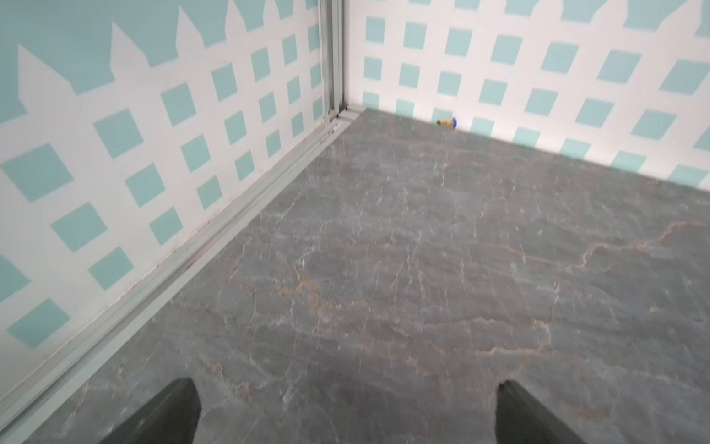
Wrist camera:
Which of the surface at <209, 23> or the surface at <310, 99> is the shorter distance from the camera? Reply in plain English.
Of the surface at <209, 23> and the surface at <310, 99>, the one in front from the camera's view is the surface at <209, 23>.
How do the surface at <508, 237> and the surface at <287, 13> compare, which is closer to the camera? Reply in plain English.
Comparing the surface at <508, 237> and the surface at <287, 13>, the smaller distance from the camera belongs to the surface at <508, 237>.
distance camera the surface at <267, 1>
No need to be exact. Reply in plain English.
Relative to the camera, the surface at <267, 1> sits at a depth of 34 cm.
